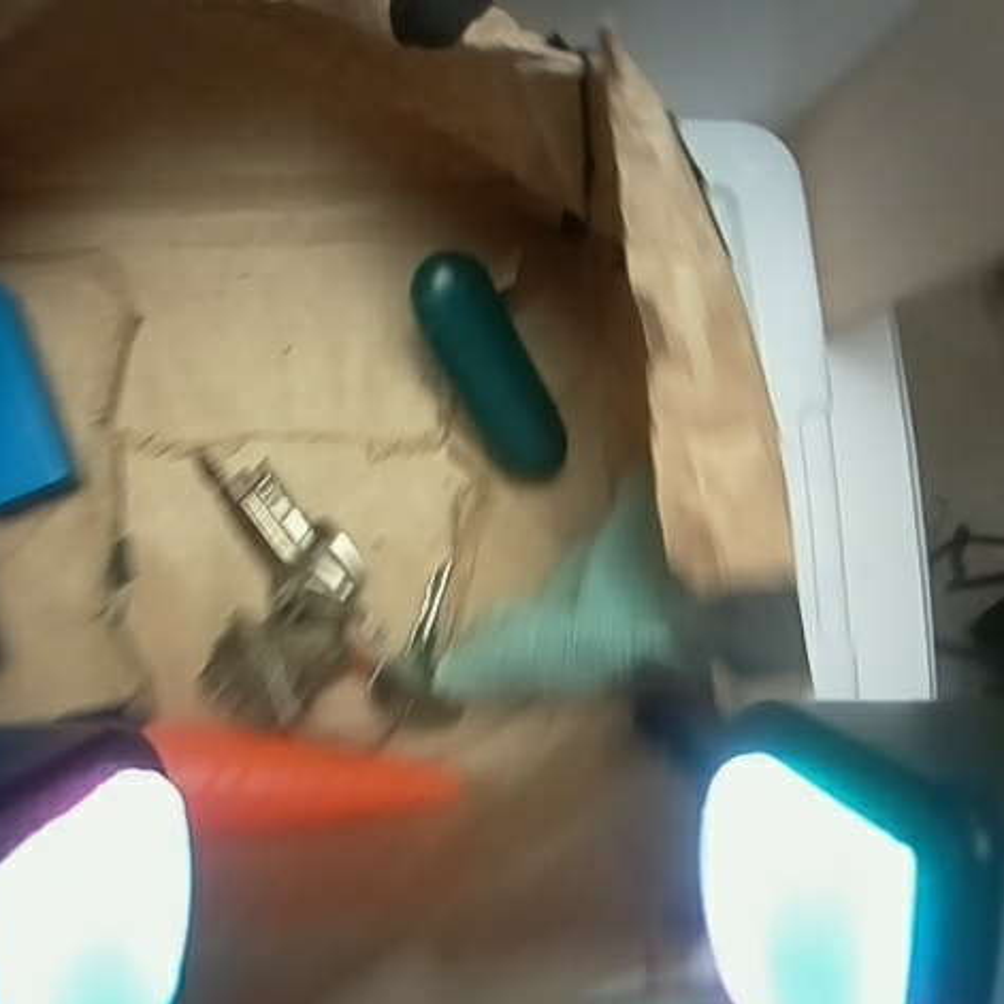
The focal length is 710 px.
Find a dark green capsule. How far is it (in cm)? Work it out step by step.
Position in the image: (491, 363)
Endpoints: (433, 257), (544, 480)
Size in the image = sqrt((544 - 433)^2 + (480 - 257)^2) = 249 px
Real size: about 7.4 cm
Distance from the camera = focal length * real size / size in the image = 710 * 7.4 / 249 = 21.1 cm
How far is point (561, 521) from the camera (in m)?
0.223
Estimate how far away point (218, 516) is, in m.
0.213
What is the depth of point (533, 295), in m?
0.222
